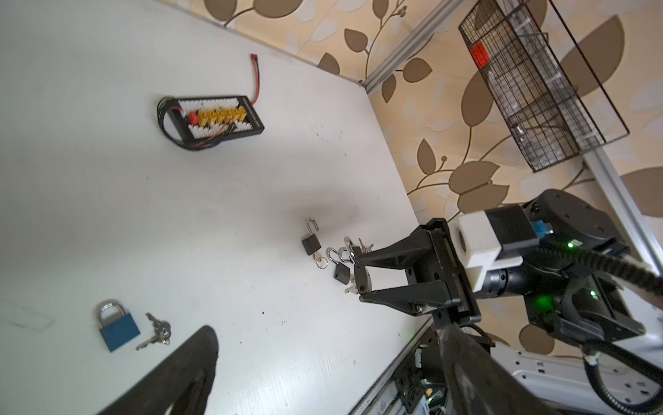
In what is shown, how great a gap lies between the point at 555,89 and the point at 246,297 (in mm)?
756

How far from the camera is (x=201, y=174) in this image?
1.123ft

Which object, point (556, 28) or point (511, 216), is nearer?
point (511, 216)

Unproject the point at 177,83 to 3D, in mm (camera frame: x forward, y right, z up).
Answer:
(367, -245, 184)

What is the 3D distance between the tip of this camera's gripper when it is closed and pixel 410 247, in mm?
167

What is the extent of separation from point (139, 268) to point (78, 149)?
0.145 meters

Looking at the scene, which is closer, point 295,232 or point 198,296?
point 198,296

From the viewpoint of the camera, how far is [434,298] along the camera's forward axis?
21.2cm

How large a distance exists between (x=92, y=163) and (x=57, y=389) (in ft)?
0.683

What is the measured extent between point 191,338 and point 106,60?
41.3cm

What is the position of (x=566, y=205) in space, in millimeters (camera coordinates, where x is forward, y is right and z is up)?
(216, 221, 2)

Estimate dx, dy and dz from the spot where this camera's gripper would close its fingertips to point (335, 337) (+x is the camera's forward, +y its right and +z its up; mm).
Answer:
(301, 8, -156)

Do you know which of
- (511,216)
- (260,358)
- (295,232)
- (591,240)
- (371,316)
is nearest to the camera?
(511,216)

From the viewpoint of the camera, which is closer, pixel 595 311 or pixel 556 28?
pixel 595 311

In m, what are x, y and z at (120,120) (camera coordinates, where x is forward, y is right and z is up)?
(0.299, -0.273, 0.105)

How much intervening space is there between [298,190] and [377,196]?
0.262 m

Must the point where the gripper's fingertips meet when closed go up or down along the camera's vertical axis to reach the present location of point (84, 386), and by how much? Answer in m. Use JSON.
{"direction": "down", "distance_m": 0.100}

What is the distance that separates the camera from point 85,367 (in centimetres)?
21.3

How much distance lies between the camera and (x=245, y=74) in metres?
0.470

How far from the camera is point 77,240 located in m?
0.237

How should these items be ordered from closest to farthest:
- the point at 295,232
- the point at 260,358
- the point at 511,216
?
the point at 511,216 → the point at 260,358 → the point at 295,232

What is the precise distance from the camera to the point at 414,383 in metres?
0.455

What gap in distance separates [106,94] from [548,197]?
519mm

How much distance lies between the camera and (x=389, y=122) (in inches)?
33.39

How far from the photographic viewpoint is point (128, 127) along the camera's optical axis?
302mm

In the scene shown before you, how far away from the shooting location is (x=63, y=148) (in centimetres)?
25.5

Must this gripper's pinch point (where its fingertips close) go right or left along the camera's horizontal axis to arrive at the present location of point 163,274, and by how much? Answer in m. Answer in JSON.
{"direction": "left", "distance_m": 0.197}
